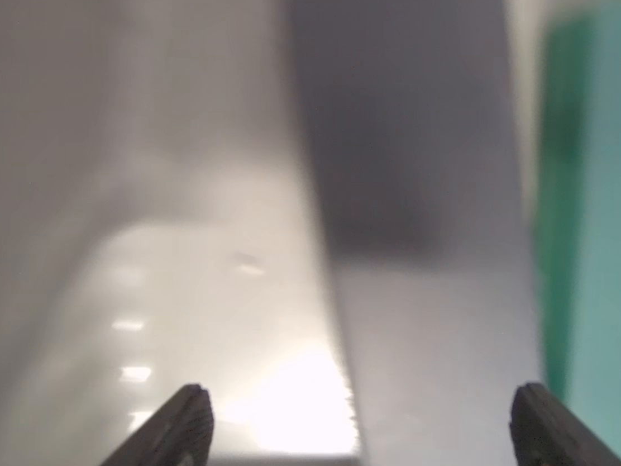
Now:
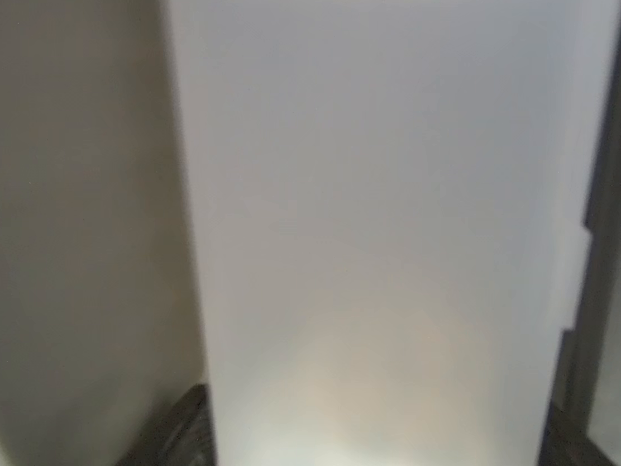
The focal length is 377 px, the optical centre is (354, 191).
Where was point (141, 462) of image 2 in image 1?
on the gripper
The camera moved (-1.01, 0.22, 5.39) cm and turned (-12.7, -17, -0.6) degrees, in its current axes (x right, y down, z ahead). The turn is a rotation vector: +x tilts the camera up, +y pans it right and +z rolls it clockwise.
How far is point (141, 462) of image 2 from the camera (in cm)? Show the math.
Match in image 1: it moves with the camera, so can't triangulate
Estimated depth ≈ 7.0 cm
